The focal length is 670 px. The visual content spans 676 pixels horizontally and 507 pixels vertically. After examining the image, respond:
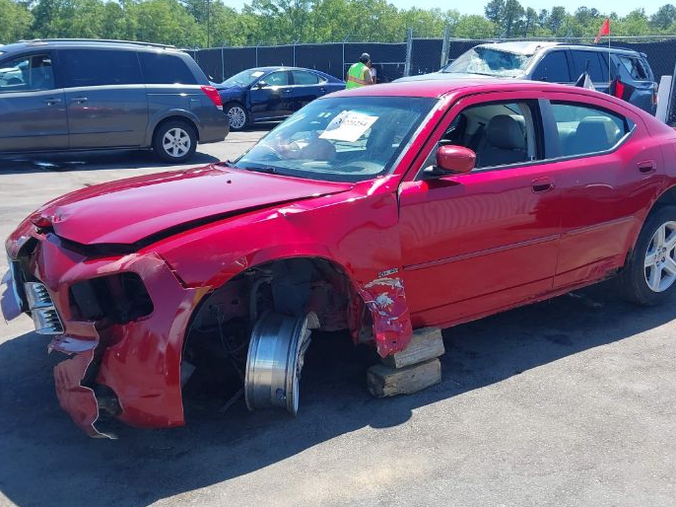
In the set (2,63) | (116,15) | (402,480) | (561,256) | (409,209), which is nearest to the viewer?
(402,480)

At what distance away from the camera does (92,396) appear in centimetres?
294

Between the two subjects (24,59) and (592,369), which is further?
(24,59)

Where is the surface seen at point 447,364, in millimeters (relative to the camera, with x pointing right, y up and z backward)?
(688, -693, -4186)

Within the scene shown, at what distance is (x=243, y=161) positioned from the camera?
14.5 ft

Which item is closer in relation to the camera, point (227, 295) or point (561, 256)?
point (227, 295)

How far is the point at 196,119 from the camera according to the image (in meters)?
11.7

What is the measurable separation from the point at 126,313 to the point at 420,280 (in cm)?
156

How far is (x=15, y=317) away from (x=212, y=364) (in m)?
1.12

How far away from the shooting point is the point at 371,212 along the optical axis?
3538mm

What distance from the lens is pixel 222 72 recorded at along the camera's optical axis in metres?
28.2

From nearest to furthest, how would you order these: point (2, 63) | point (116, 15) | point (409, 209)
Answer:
point (409, 209)
point (2, 63)
point (116, 15)

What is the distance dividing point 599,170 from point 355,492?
2828 mm

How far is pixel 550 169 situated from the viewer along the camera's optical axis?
4306mm

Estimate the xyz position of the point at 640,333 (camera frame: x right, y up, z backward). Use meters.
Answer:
(2.12, -0.56, -4.66)

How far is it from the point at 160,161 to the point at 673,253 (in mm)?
8705

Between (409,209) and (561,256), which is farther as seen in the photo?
(561,256)

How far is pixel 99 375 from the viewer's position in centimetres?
303

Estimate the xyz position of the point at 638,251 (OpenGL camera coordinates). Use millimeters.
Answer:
(2203, 18, -4884)

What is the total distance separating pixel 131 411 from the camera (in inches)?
119

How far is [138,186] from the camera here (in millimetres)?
3865

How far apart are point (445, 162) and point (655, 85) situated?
11.1m

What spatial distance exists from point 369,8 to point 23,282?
80.7 m
